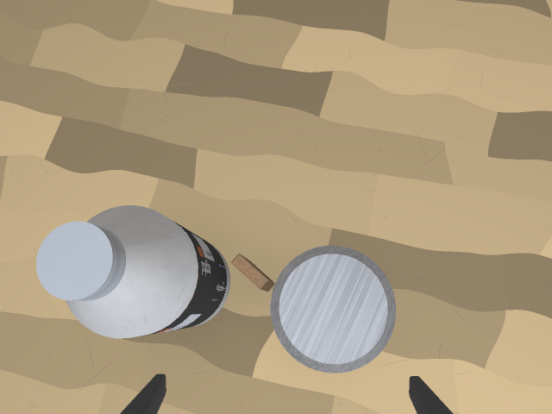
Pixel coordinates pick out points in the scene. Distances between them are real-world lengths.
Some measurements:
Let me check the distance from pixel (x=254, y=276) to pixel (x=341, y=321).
4 in
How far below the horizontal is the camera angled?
77 deg
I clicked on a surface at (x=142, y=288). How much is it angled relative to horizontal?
60 deg
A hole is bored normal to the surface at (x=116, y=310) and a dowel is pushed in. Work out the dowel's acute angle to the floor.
30 deg
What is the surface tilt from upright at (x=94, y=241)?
90 deg
